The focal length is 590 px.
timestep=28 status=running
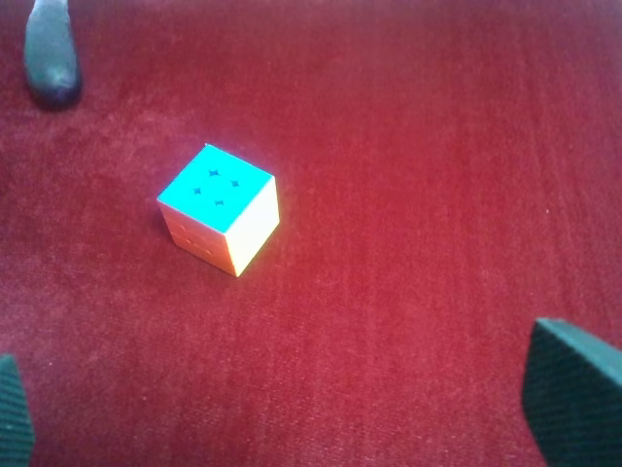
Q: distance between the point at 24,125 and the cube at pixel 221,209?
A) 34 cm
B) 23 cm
B
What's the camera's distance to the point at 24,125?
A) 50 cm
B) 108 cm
A
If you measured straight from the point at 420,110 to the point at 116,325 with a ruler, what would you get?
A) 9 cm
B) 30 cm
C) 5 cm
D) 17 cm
B
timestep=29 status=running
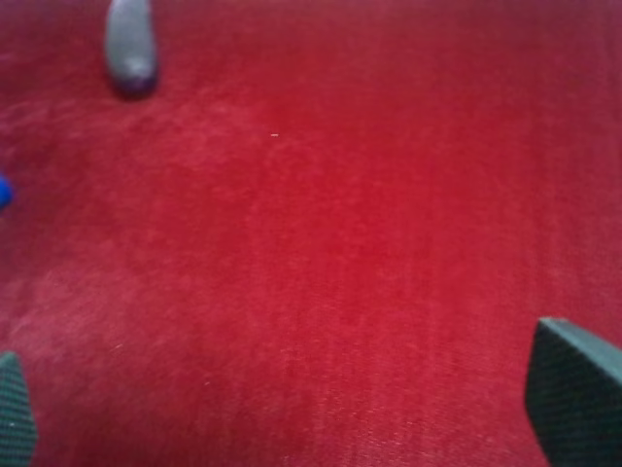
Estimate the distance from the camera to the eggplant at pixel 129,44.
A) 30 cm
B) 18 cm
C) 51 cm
C
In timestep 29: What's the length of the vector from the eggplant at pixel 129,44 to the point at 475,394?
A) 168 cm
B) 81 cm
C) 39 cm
C
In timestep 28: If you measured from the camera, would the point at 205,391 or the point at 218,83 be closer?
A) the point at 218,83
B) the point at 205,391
B
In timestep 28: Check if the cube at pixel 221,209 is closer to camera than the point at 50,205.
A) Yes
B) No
A
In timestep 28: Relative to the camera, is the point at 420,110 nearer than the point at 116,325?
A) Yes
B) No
B
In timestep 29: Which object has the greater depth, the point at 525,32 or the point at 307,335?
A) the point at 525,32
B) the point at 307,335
A
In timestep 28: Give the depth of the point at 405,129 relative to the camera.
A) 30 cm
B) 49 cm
B
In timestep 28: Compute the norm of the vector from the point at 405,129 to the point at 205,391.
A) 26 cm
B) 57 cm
A
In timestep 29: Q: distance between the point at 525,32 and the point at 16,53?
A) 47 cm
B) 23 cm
A
